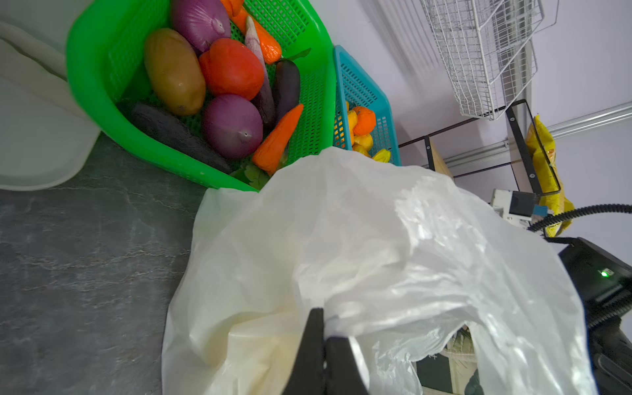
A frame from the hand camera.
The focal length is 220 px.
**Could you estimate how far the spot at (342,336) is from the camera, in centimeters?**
7 cm, roughly.

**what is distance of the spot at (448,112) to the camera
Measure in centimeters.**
Depth: 66 cm.

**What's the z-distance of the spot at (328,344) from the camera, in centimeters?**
Around 7 cm.

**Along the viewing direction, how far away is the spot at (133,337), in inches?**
8 in from the camera.

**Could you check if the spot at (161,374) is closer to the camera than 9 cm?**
No

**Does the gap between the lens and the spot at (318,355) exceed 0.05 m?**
Yes

